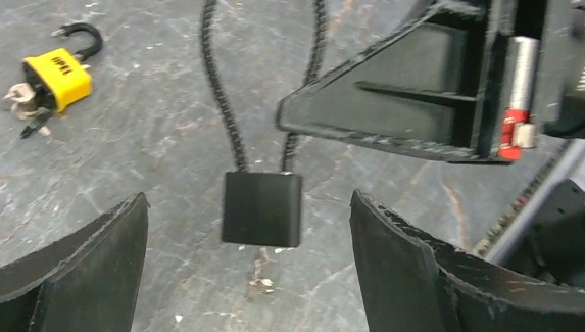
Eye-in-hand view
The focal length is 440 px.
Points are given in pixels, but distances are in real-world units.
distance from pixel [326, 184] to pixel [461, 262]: 32 cm.
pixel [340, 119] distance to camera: 19 cm.
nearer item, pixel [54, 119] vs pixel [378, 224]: Pixel [378, 224].
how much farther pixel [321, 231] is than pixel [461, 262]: 30 cm.
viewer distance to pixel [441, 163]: 47 cm.
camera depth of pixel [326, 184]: 41 cm.
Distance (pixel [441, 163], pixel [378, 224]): 37 cm.
